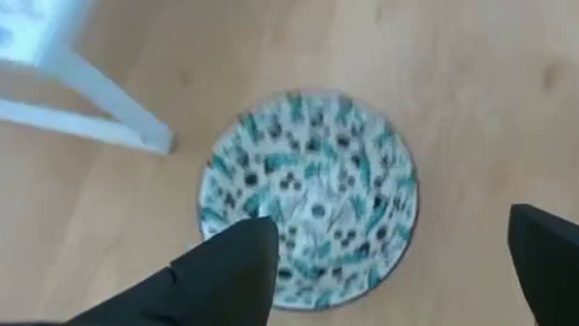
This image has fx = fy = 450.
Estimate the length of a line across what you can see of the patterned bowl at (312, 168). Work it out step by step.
True size ≈ 11.8 cm
Edge pixels: (237, 123), (391, 271)
Size in the image = √((391 − 237)² + (271 − 123)²) = 214 px
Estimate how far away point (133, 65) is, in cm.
33.7
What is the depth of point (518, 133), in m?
0.30
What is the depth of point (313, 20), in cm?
34.2
